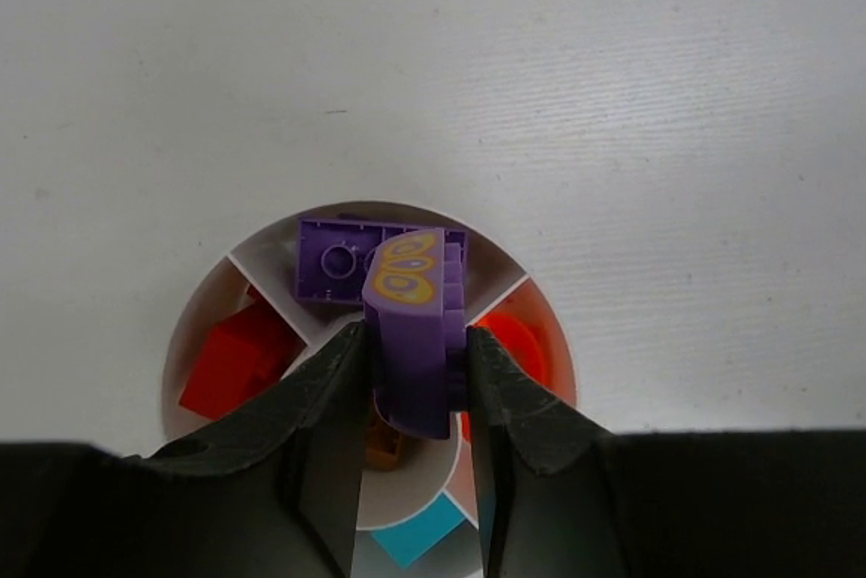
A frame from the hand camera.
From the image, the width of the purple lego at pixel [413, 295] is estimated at 21 mm.
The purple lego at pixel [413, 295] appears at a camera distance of 134 mm.
